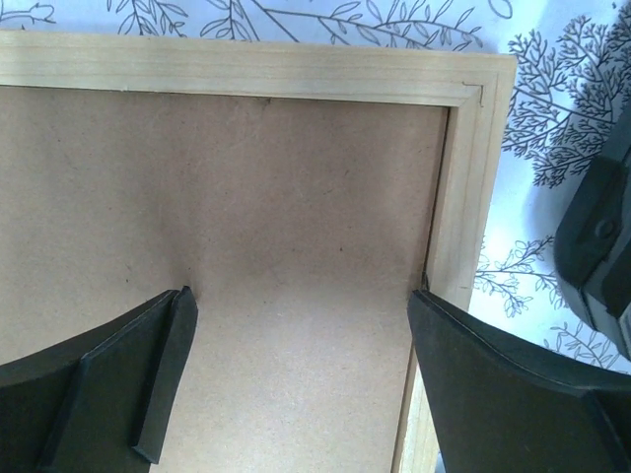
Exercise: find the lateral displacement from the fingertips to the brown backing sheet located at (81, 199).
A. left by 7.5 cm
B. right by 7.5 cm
A. left by 7.5 cm
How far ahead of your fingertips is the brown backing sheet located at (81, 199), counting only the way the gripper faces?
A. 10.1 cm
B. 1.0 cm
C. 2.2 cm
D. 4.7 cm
C. 2.2 cm
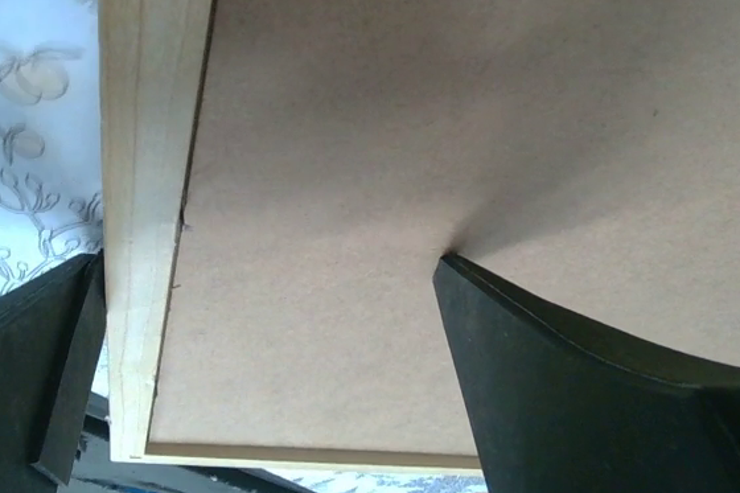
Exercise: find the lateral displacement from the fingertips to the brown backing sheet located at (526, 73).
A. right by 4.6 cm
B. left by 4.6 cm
A. right by 4.6 cm
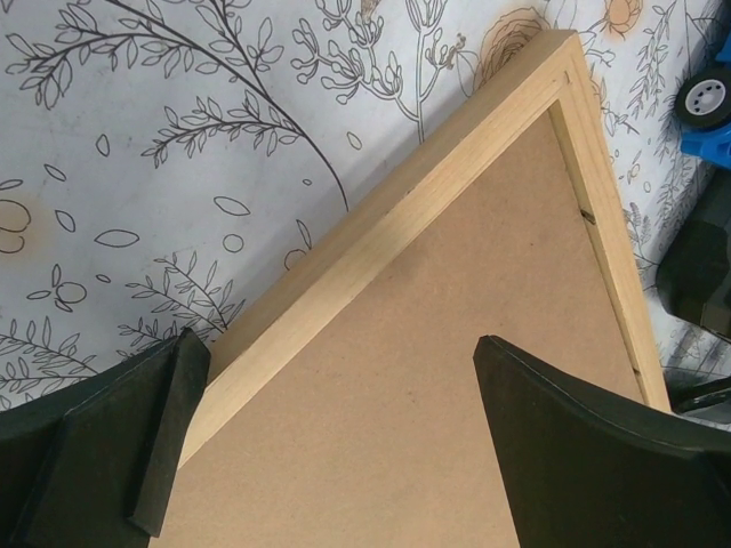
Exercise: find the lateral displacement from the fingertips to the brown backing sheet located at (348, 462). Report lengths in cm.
right by 0.5 cm
